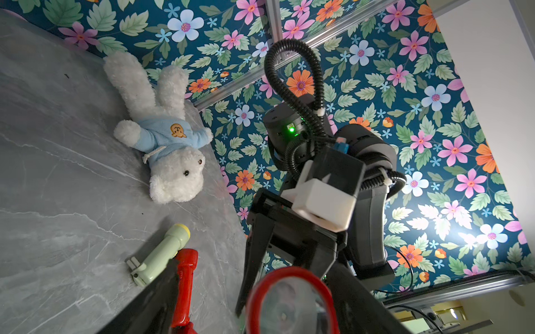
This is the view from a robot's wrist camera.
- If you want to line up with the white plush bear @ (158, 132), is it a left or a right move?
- Left
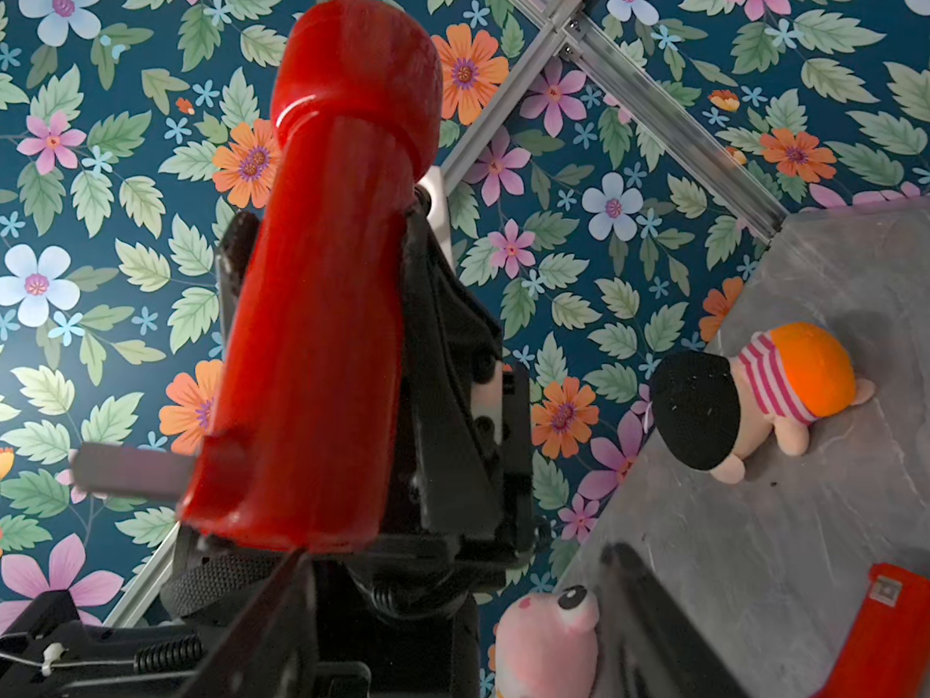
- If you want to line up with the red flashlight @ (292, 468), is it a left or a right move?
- Left
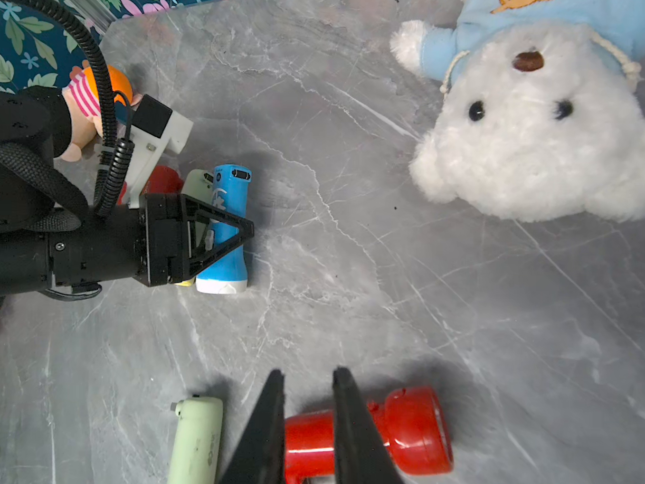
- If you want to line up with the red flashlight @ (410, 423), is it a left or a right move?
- Right
